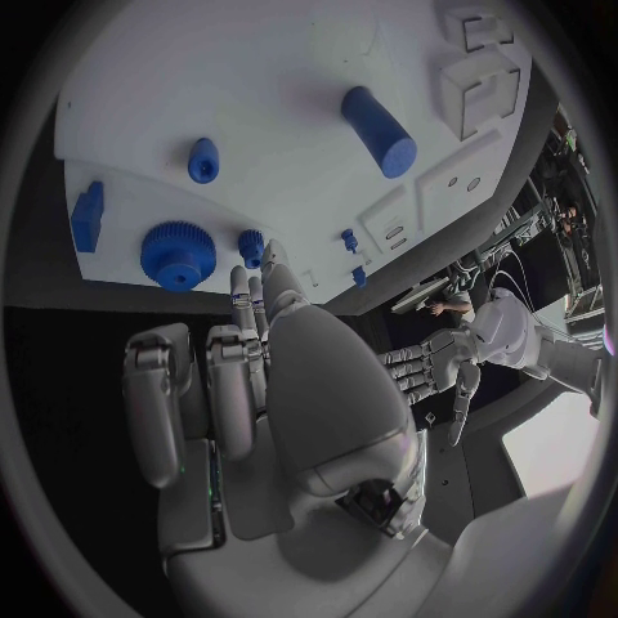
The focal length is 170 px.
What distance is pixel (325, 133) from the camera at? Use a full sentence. The z-distance from the camera to pixel (325, 133) is 8.6 centimeters.
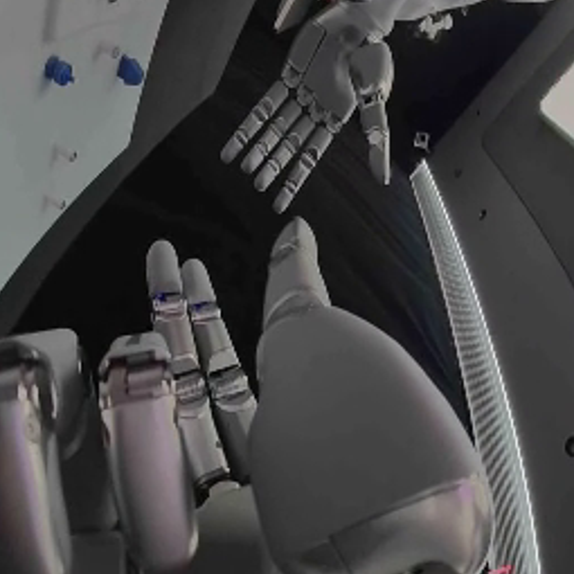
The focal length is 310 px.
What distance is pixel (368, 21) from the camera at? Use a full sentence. The z-distance from the camera to pixel (368, 21) is 24.0 centimeters.
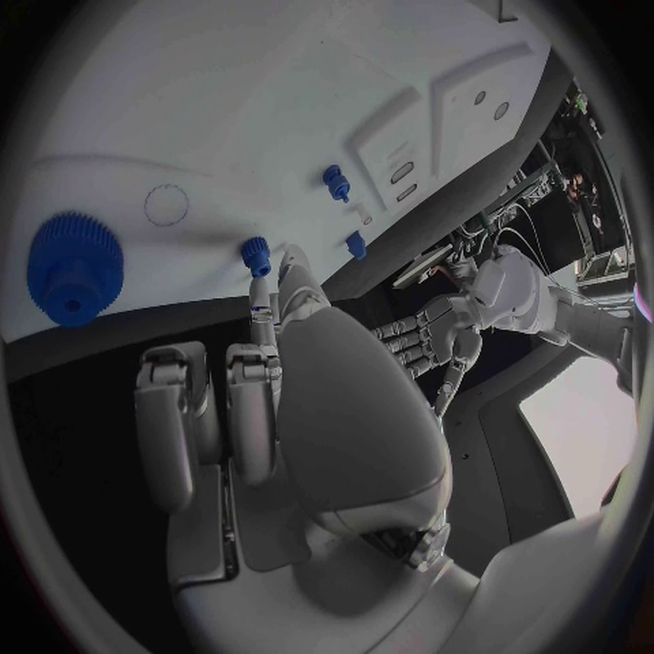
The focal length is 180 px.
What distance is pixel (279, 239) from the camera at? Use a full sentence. The z-distance from the camera to pixel (279, 239) is 15.0 centimeters.
